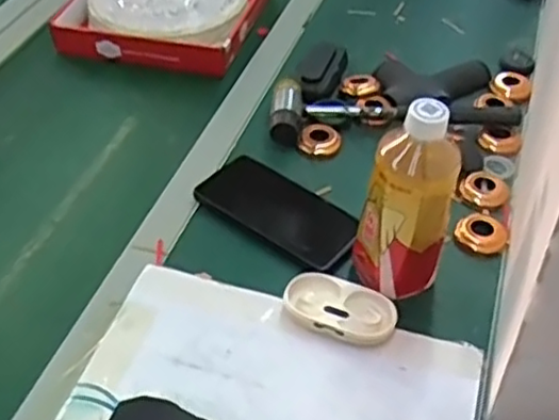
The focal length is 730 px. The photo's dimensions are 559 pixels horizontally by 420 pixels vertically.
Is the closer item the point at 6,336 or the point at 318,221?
the point at 6,336

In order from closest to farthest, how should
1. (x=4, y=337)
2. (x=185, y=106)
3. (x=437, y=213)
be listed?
(x=437, y=213), (x=4, y=337), (x=185, y=106)

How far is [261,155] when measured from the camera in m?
0.78

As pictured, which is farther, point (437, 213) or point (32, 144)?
point (32, 144)

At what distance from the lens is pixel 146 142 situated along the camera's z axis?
800mm

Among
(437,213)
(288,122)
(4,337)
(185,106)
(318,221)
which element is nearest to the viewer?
(437,213)

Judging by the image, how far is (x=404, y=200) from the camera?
569 mm

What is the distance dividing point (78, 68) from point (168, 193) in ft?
0.95

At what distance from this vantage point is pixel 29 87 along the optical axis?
35.49 inches

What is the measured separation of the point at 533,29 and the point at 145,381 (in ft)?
2.41

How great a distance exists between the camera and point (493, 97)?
33.94 inches

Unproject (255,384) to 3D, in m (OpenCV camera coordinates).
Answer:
(-0.020, 0.140, 0.589)

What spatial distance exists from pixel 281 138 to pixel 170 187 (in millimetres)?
136

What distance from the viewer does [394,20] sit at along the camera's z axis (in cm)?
100.5

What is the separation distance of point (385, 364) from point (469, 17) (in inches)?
22.72

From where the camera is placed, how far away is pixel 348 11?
1.00 metres

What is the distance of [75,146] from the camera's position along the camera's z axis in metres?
0.81

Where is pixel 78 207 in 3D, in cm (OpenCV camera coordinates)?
(-20.1, -0.3, 73.4)

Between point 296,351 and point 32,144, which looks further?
point 32,144

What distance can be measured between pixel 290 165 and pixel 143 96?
0.22m

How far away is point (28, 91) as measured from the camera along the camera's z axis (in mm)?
897

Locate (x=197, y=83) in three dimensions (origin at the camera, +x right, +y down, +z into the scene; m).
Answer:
(-0.103, -0.158, 0.919)

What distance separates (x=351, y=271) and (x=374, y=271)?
38 mm
